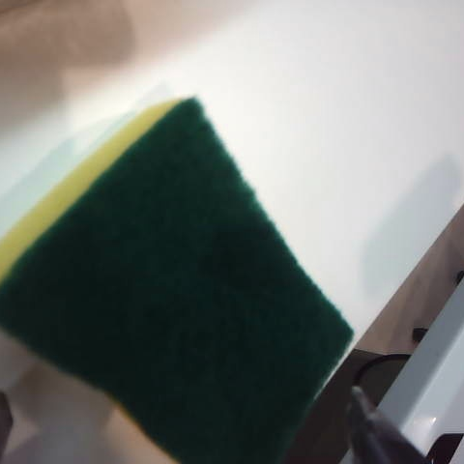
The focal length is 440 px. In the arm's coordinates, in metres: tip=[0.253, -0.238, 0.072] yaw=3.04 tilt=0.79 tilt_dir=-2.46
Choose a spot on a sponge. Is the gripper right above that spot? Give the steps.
Sponge: pixel (165, 309)
Spot straight below the gripper: (145, 387)
Error right in the image ≈ 0.004 m
Error up in the image ≈ 0.019 m
Image right, in the arm's axes = (cos(yaw), sin(yaw)) = (cos(3.04), sin(3.04)) = (-0.995, 0.101)
Image up, in the arm's axes = (-sin(yaw), cos(yaw)) = (-0.101, -0.995)
Move = error right × image right + error up × image up = 0.004 × (-0.995, 0.101) + 0.019 × (-0.101, -0.995) = (-0.006, -0.019) m
New position = tip + move = (0.253, -0.238) + (-0.006, -0.019) = (0.247, -0.257) m
Distance to move = √((-0.006)² + (-0.019)²) = 0.01992 m
Lined up (within 0.02 m)? 0.01992 < 0.02, so yes
